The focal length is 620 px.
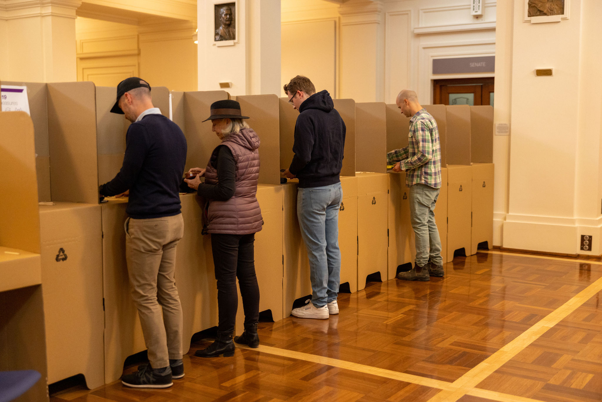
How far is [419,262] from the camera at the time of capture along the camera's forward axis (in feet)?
16.7

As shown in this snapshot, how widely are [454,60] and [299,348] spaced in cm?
750

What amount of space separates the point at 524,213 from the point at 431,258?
1.74 metres

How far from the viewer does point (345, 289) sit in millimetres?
4785

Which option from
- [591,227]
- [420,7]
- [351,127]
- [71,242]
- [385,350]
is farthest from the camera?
[420,7]

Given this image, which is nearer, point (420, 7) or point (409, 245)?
point (409, 245)

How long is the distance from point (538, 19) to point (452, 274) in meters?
2.78

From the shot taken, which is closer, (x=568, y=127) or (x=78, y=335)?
(x=78, y=335)

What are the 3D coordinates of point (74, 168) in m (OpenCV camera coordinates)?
(-1.10, -0.16, 3.00)

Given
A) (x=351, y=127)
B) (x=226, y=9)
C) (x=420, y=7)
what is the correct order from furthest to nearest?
(x=420, y=7) > (x=226, y=9) > (x=351, y=127)

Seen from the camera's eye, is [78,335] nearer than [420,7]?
Yes

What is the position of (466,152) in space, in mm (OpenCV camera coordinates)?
(1624, -472, 6082)

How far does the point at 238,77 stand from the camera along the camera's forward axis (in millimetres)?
7965

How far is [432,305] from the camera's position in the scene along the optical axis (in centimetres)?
436

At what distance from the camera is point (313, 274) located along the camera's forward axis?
4.00m

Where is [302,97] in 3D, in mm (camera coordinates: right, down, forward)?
(12, -643, 3855)

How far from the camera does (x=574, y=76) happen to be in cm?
604

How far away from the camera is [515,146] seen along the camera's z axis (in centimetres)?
640

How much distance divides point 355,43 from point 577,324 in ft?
24.3

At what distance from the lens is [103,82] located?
40.7 ft

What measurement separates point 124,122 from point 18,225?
3.20 ft

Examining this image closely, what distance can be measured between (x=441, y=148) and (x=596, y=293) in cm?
186

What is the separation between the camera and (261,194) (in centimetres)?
377
